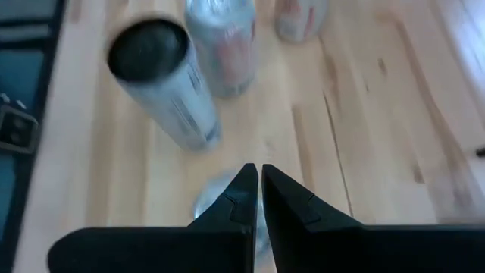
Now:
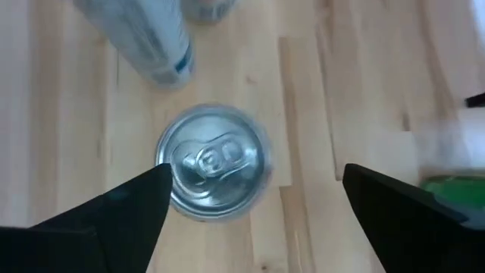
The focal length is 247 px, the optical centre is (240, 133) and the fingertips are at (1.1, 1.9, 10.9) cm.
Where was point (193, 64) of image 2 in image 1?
[220, 133]
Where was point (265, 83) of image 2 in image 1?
[282, 145]
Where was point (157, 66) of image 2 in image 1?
[191, 138]
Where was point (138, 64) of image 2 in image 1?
[176, 137]
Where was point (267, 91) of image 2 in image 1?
[285, 152]
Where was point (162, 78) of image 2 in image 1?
[195, 146]
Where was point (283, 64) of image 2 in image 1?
[297, 128]
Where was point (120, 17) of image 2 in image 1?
[169, 109]
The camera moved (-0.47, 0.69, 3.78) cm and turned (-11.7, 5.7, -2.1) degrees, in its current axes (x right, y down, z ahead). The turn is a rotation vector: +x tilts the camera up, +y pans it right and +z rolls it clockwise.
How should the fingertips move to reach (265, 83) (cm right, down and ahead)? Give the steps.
In image 1: (282, 145)
Lens distortion: small, but there's too little parallax to triangulate reliably
Depth ≈ 25.3 cm
Right of the camera = (x − centre x) × depth / focal length = (265 − 240) × 25.3 / 247 = 2.6 cm
Down from the camera = (y − centre y) × depth / focal length = (83 − 133) × 25.3 / 247 = -5.1 cm
From the fingertips = (right, down, depth) − fingertips = (2.6, -5.1, 25.3) − (1.1, 1.9, 10.9) = (1.5, -7.0, 14.4) cm
Between the fingers? no
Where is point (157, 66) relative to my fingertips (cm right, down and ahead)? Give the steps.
In image 1: (191, 138)
Lens distortion: small
Corrected for the turn = (191, 138) rotated by (11.7, -5.7, 2.1) degrees = (164, 84)
Parallax in y = 84 − 66 = 18 px
Pixels from centre = 84 − 133 = -49 px
Depth = (focal length × move down − pixels from centre × move ahead) / parallax = (247 × 0.69 − (-49) × 3.78) / 18 = (170.43 − (-185.22)) / 18 = 355.65 / 18 = 19.8 cm
Right of the camera = (x − centre x) × depth / focal length = (157 − 240) × 19.8 / 247 = -6.7 cm
Down from the camera = (y − centre y) × depth / focal length = (66 − 133) × 19.8 / 247 = -5.4 cm
From the fingertips = (right, down, depth) − fingertips = (-6.7, -5.4, 19.8) − (1.1, 1.9, 10.9) = (-7.8, -7.3, 8.9) cm
Between the fingers? no
